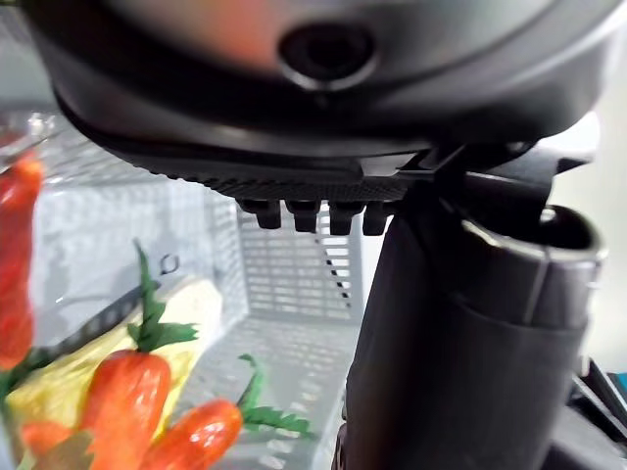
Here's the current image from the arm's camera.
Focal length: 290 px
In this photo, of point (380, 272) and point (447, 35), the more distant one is point (380, 272).
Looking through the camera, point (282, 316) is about 38.3cm away.
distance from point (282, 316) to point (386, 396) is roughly 33.0cm
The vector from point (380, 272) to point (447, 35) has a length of 4.6cm.
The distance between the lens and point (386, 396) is 6.5cm.
